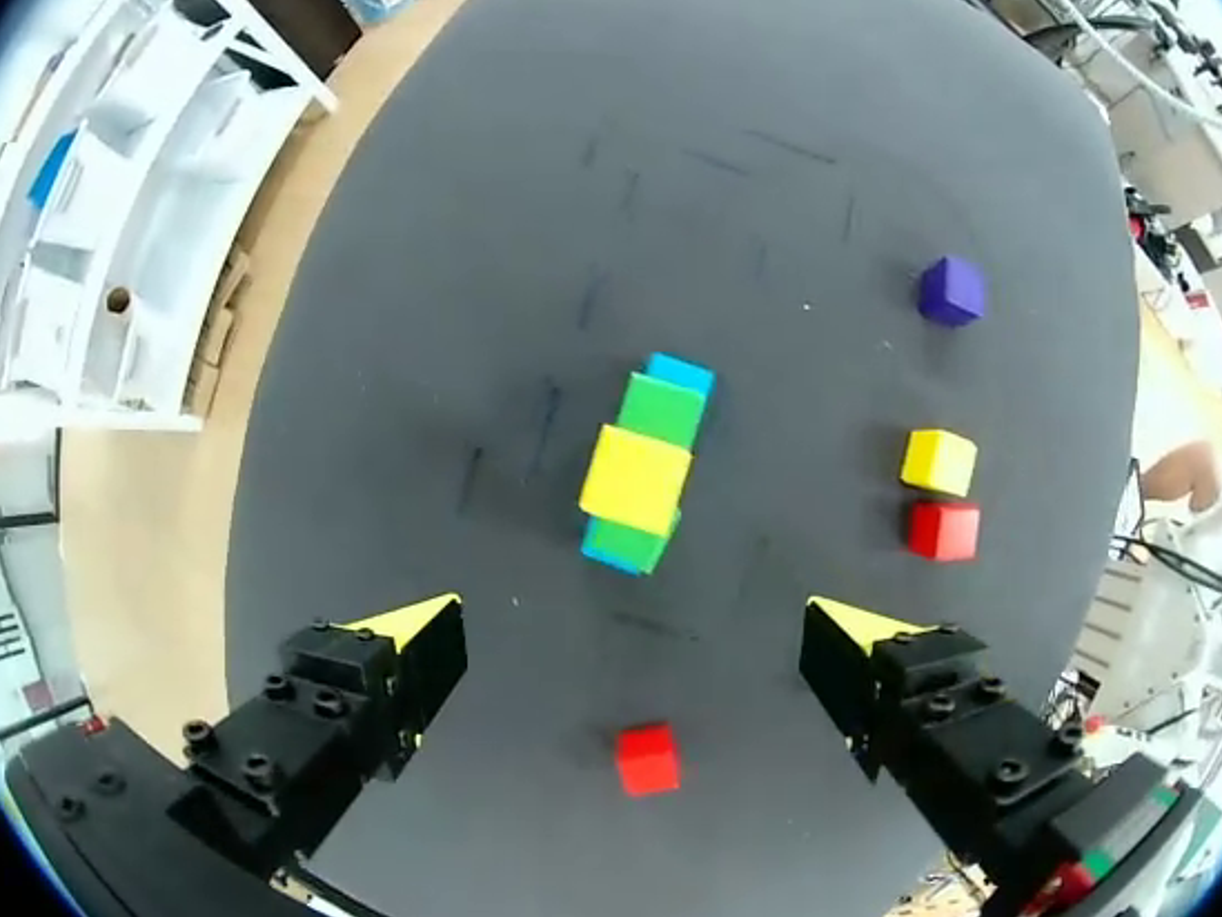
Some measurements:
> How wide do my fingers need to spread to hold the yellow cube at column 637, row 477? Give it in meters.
0.032 meters
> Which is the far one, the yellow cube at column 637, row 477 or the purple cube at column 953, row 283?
the purple cube
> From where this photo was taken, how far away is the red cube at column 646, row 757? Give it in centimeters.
21.5 centimeters
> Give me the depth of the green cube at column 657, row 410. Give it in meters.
0.189 meters
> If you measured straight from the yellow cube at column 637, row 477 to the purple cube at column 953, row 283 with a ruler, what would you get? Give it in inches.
8.5 inches
